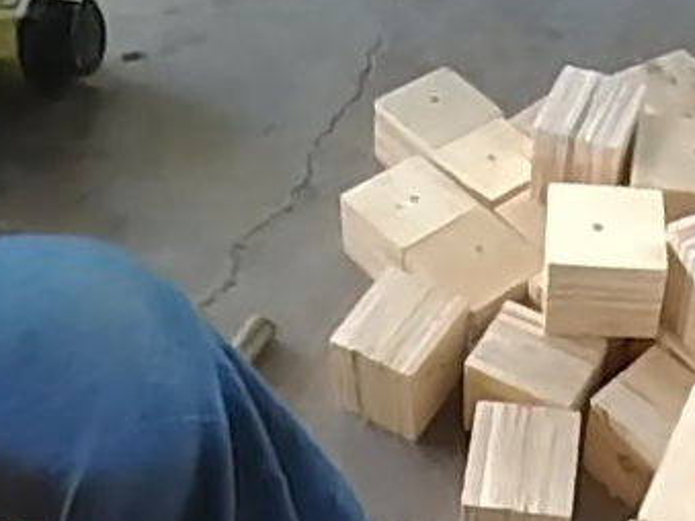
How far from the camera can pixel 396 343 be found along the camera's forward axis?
92.2 centimetres

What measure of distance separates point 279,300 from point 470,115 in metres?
0.256

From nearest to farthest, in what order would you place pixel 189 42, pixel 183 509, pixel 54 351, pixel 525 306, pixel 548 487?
1. pixel 54 351
2. pixel 183 509
3. pixel 548 487
4. pixel 525 306
5. pixel 189 42

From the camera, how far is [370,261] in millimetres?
1072

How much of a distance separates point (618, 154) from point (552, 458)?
0.276 m

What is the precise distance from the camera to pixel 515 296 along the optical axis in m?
0.953

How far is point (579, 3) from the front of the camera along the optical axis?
1.580 m

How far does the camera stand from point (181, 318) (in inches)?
17.68

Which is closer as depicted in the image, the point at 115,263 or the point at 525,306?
the point at 115,263

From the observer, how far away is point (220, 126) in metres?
1.226

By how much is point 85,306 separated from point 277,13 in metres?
1.004

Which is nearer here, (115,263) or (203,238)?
(115,263)

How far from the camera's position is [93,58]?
4.245ft

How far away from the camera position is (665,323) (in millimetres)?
906

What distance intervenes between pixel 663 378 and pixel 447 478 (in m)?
0.193

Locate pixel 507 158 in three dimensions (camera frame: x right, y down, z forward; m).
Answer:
(0.149, -0.094, 1.086)

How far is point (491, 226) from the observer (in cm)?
102.6

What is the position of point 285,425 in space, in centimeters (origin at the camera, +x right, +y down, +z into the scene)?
(-2.6, 7.3, 53.4)

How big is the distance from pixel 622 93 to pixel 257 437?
1.977ft

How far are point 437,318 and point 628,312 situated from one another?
15.1cm

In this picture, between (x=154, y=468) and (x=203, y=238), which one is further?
(x=203, y=238)

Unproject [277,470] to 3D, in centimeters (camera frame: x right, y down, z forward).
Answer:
(-2.8, 8.9, 51.2)

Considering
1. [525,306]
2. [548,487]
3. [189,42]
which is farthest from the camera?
[189,42]
